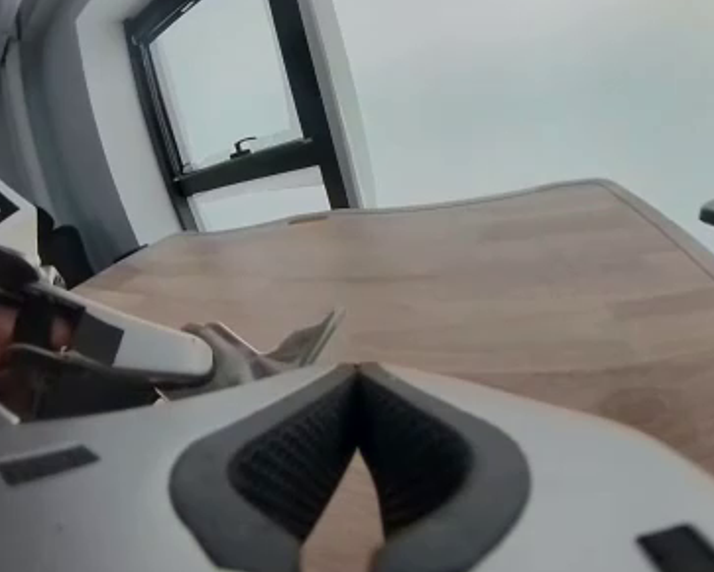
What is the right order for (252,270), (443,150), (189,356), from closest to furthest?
(189,356), (252,270), (443,150)

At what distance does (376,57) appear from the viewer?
2.497 feet

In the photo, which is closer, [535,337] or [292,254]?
[535,337]

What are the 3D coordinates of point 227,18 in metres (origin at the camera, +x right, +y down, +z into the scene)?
(-0.518, -1.007, 0.793)

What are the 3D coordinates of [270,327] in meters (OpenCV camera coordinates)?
(-0.104, 0.052, 0.360)

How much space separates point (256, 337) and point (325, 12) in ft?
3.35

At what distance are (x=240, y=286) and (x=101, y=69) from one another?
4.422 feet

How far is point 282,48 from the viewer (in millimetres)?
751

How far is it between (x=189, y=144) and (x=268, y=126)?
493 millimetres

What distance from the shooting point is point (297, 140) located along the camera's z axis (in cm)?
95.7

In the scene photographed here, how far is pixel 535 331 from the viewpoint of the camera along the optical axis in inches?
9.73

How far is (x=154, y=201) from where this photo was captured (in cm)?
119.6

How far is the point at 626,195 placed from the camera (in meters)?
0.40

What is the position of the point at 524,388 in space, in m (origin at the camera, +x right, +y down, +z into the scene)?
(0.122, 0.080, 0.207)

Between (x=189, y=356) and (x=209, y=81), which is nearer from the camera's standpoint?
(x=189, y=356)

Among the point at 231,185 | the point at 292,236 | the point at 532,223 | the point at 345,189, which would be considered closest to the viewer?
the point at 532,223

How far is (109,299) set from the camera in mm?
579

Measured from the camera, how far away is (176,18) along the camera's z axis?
0.81 meters

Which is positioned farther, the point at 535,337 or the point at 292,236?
the point at 292,236

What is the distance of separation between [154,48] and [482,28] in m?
1.44

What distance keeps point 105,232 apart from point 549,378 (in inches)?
70.92

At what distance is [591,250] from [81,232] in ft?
7.35

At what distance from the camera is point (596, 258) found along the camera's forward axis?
0.30 meters
